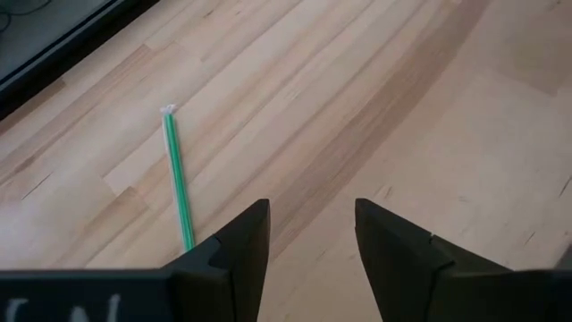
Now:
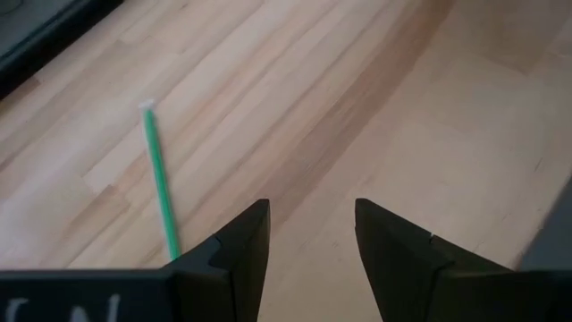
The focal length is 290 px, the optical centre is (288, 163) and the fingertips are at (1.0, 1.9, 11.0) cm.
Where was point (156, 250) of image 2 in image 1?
[173, 253]
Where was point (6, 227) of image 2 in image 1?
[26, 225]
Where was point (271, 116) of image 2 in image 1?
[292, 125]
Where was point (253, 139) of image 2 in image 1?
[273, 147]
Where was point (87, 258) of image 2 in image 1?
[104, 259]
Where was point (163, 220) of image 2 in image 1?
[181, 224]
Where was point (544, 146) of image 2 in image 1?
out of view
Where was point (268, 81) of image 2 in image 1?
[290, 91]
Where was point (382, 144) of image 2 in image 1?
[402, 157]
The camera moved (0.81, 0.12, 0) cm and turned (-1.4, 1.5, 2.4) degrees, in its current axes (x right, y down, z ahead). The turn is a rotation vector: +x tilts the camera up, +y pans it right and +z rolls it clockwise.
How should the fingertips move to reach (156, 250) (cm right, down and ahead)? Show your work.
In image 1: (173, 253)
Lens distortion: small
With the camera's turn undone = (173, 253) rotated by (1.4, -1.5, -2.4) degrees = (169, 251)
Disparity in x = 169 - 156 = 13 px
Pixels from centre = 169 - 288 = -119 px
Depth = (focal length * move right - pixels from centre * move ahead) / disparity = (290 * 0.81 - (-119) * 0) / 13 = (234.9 - 0) / 13 = 234.9 / 13 = 18.1 cm
Right of the camera = (x - centre x) * depth / focal length = (156 - 288) * 18.1 / 290 = -8.2 cm
Down from the camera = (y - centre y) * depth / focal length = (250 - 163) * 18.1 / 290 = 5.4 cm
From the fingertips = (right, down, depth) - fingertips = (-8.2, 5.4, 18.1) - (1.0, 1.9, 11.0) = (-9.2, 3.5, 7.1) cm
Between the fingers? no
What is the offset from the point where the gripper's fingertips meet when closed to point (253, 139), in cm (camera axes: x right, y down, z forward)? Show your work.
In image 1: (273, 147)
Lens distortion: small
With the camera's turn undone = (273, 147) rotated by (1.4, -1.5, -2.4) degrees = (265, 141)
Disparity in x = 265 - 253 = 12 px
Pixels from centre = 265 - 288 = -23 px
Depth = (focal length * move right - pixels from centre * move ahead) / disparity = (290 * 0.81 - (-23) * 0) / 12 = (234.9 - 0) / 12 = 234.9 / 12 = 19.6 cm
Right of the camera = (x - centre x) * depth / focal length = (253 - 288) * 19.6 / 290 = -2.4 cm
Down from the camera = (y - centre y) * depth / focal length = (139 - 163) * 19.6 / 290 = -1.6 cm
From the fingertips = (right, down, depth) - fingertips = (-2.4, -1.6, 19.6) - (1.0, 1.9, 11.0) = (-3.4, -3.5, 8.6) cm
Between the fingers? no
